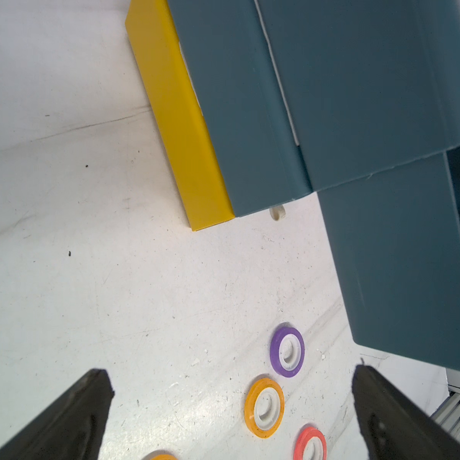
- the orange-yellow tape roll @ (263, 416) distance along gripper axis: 11 centimeters
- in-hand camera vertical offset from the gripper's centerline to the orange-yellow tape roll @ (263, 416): down 23 centimeters
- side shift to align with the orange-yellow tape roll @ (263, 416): right 5 centimeters
